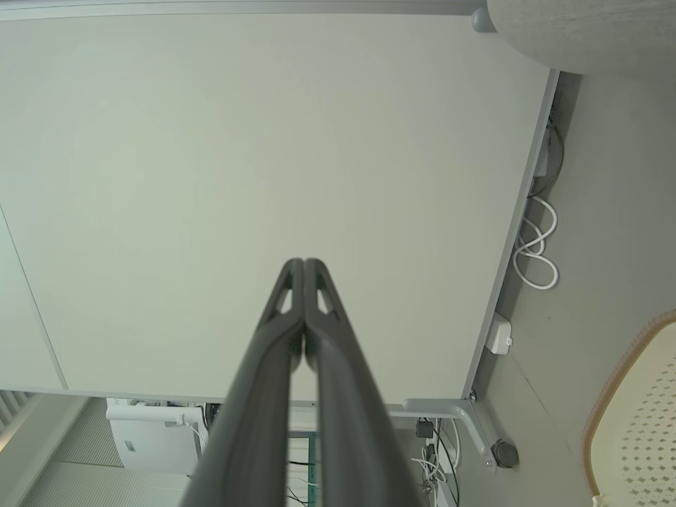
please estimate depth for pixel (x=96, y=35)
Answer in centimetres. 57.4
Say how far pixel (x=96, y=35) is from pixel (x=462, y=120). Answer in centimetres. 70.8
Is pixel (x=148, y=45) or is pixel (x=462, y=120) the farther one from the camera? pixel (x=462, y=120)
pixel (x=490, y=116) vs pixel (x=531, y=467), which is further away pixel (x=531, y=467)
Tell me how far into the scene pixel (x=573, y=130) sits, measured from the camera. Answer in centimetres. 72.7
